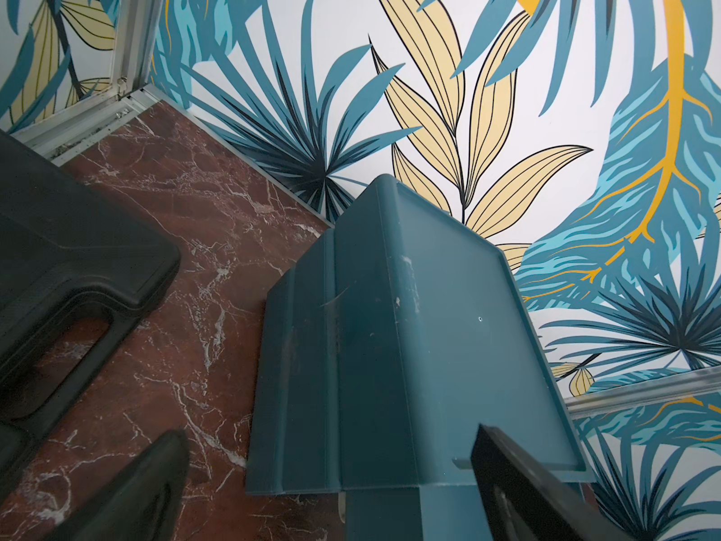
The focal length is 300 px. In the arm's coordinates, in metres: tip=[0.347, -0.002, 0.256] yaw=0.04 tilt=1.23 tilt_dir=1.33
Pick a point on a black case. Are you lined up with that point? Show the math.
Black case: at (20, 254)
Where the gripper would land, going straight down: (147, 491)
Offset right in the picture ≈ -0.139 m
Offset up in the picture ≈ 0.121 m
Picture right, in the arm's axes = (cos(yaw), sin(yaw)) = (cos(0.04), sin(0.04)) = (0.999, 0.040)
Picture up, in the arm's axes = (-sin(yaw), cos(yaw)) = (-0.040, 0.999)
Move = offset right × picture right + offset up × picture up = -0.139 × (0.999, 0.040) + 0.121 × (-0.040, 0.999) = (-0.144, 0.115) m
Goal = tip + move = (0.347, -0.002) + (-0.144, 0.115) = (0.203, 0.113) m
Length of the move = √((-0.144)² + 0.115²) = 0.184 m
Lined up (within 0.02 m)? 0.184 ≥ 0.02, so no
